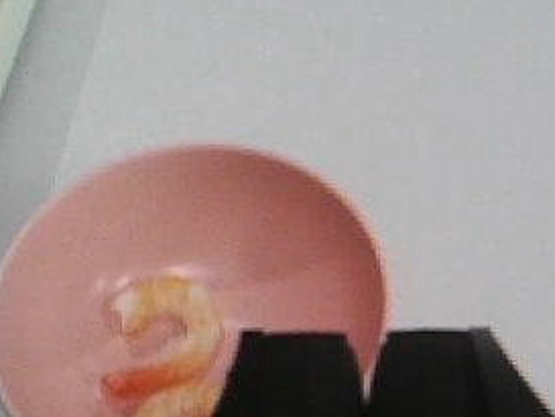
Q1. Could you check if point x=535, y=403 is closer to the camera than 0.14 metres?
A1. yep

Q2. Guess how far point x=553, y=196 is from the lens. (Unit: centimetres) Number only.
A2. 43.5

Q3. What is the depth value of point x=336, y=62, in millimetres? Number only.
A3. 482

